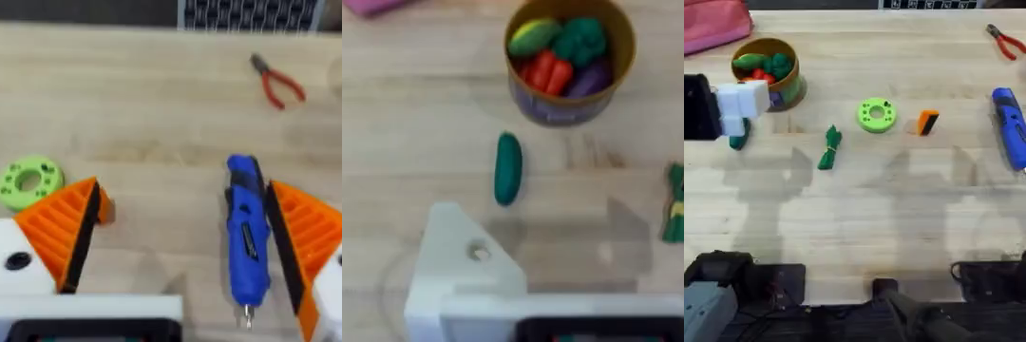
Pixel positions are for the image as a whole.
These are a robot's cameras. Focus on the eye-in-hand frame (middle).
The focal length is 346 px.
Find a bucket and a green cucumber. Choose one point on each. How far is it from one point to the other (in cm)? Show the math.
Bucket: pixel (572, 52), depth ≈ 40.3 cm
Green cucumber: pixel (507, 168), depth ≈ 40.7 cm
Difference across the image ≈ 15.5 cm
Depth difference = 40.7 − 40.3 = 0.4 cm
Total distance = √(difference across the image² + depth difference²) = √(15.5² + 0.4²) = 15.5 cm
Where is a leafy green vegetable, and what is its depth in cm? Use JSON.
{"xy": [676, 214], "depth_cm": 40.1}
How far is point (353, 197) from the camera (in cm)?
42.9
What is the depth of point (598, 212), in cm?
42.1
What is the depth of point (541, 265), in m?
0.405
